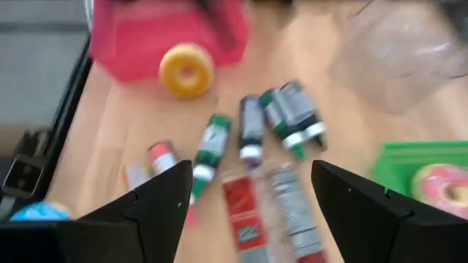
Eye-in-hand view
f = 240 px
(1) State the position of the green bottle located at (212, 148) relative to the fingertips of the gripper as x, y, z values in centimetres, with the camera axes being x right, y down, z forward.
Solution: (-3.8, 0.7, 21.4)
